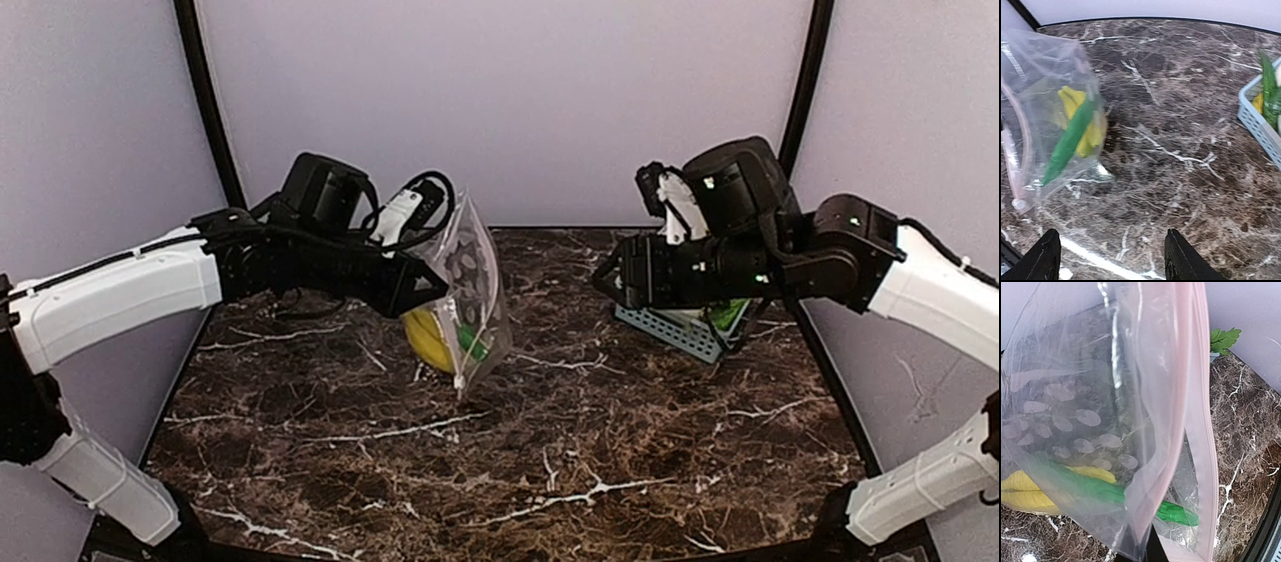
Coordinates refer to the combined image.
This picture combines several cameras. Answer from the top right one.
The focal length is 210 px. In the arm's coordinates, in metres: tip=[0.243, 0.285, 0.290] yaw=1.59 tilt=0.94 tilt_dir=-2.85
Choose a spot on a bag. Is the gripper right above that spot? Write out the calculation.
Bag: pixel (1032, 109)
Spot straight below the gripper: (1170, 227)
Error right in the image ≈ -0.102 m
Error up in the image ≈ 0.118 m
Image right, in the arm's axes = (cos(yaw), sin(yaw)) = (cos(1.59), sin(1.59)) = (-0.019, 1.000)
Image up, in the arm's axes = (-sin(yaw), cos(yaw)) = (-1.000, -0.019)
Move = error right × image right + error up × image up = -0.102 × (-0.019, 1.000) + 0.118 × (-1.000, -0.019) = (-0.116, -0.104) m
New position = tip + move = (0.243, 0.285) + (-0.116, -0.104) = (0.127, 0.181) m
Length of the move = √((-0.116)² + (-0.104)²) = 0.156 m
Lined up (within 0.02 m)? 0.156 ≥ 0.02, so no
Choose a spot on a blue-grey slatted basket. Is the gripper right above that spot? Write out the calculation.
Blue-grey slatted basket: pixel (1267, 131)
Spot straight below the gripper: (1170, 227)
Error right in the image ≈ 0.172 m
Error up in the image ≈ 0.116 m
Image right, in the arm's axes = (cos(yaw), sin(yaw)) = (cos(1.59), sin(1.59)) = (-0.019, 1.000)
Image up, in the arm's axes = (-sin(yaw), cos(yaw)) = (-1.000, -0.019)
Move = error right × image right + error up × image up = 0.172 × (-0.019, 1.000) + 0.116 × (-1.000, -0.019) = (-0.119, 0.170) m
New position = tip + move = (0.243, 0.285) + (-0.119, 0.170) = (0.124, 0.455) m
Length of the move = √((-0.119)² + 0.170²) = 0.208 m
Lined up (within 0.02 m)? 0.208 ≥ 0.02, so no
